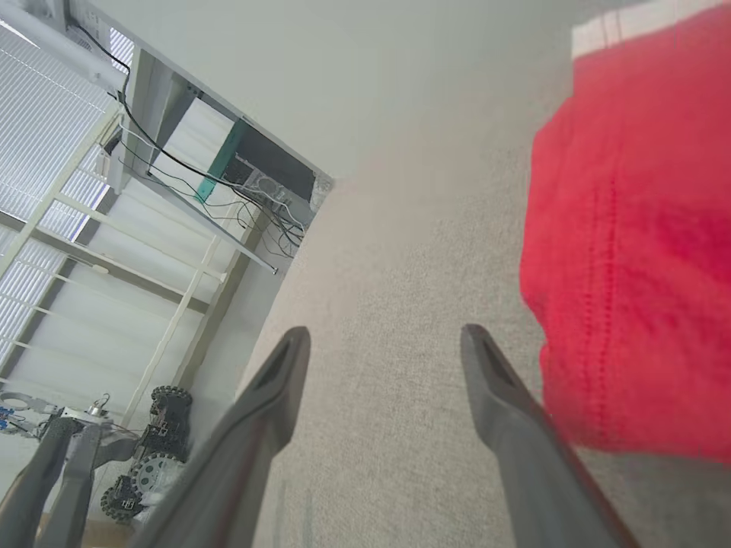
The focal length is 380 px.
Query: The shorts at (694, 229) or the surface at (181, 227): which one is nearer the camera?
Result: the shorts at (694, 229)
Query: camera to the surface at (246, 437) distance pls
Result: 7.0 cm
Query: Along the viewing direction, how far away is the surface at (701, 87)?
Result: 10.0 cm
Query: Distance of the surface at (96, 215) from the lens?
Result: 203.0 cm
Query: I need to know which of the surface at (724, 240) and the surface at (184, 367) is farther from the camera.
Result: the surface at (184, 367)
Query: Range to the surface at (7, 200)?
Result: 186.0 cm
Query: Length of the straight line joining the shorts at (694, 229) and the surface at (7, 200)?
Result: 256.4 cm
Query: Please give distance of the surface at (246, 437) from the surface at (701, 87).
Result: 14.5 cm
